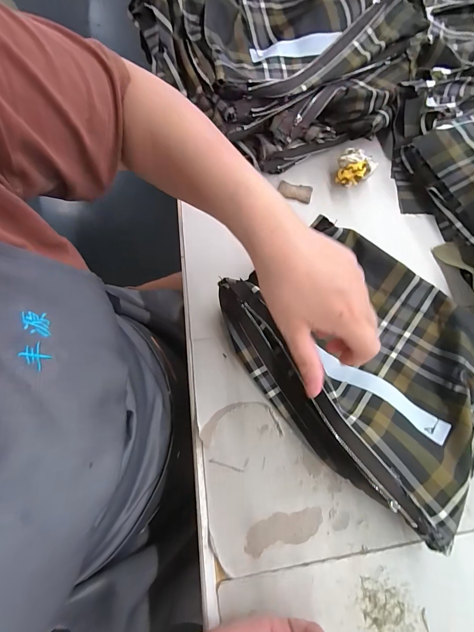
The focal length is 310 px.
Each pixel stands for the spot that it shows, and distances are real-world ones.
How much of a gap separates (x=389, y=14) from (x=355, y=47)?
0.258ft

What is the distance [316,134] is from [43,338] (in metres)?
0.418

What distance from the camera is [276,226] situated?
219 millimetres

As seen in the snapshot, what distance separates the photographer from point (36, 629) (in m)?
0.189

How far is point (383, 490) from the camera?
261 mm

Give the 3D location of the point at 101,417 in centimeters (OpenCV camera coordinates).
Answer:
(-9.8, 7.7, 23.5)

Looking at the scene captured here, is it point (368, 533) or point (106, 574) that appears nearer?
point (368, 533)

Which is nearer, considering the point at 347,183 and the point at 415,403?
the point at 415,403

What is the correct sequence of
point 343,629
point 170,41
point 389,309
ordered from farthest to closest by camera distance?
point 170,41, point 389,309, point 343,629

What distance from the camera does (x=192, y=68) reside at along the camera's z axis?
1.339ft

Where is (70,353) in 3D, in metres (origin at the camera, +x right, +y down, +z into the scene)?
(-0.112, 0.027, 0.223)

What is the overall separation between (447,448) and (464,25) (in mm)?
776

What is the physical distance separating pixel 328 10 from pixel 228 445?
1.959ft

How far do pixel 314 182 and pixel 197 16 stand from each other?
0.245 meters

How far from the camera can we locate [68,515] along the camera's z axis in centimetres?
20.8

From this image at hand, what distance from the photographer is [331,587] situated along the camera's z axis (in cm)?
26.1

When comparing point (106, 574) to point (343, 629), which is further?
point (106, 574)

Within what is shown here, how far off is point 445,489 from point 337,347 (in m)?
0.154

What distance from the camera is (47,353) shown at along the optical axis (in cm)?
21.1

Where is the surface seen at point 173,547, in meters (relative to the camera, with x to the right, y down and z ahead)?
(-0.074, 0.282, 0.369)

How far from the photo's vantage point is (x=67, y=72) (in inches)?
9.14

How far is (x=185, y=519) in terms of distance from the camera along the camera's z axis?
389 millimetres

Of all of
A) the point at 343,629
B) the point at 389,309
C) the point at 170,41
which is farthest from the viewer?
the point at 170,41
